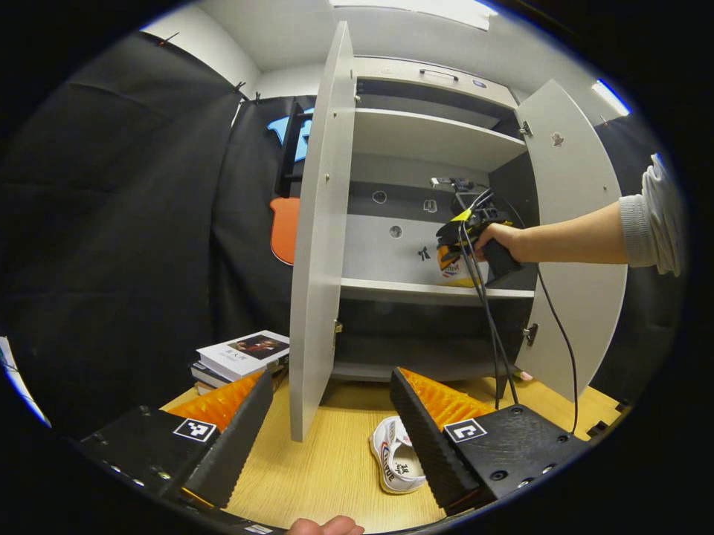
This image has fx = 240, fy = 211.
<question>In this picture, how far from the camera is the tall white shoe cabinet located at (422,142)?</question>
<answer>580 millimetres.</answer>
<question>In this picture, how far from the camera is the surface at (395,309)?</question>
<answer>726 millimetres.</answer>
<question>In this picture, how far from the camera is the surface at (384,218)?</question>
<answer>704 millimetres.</answer>
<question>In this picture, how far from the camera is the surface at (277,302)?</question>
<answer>823 millimetres.</answer>
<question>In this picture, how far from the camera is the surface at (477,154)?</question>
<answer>590 millimetres.</answer>
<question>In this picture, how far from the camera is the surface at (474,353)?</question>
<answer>574 millimetres.</answer>
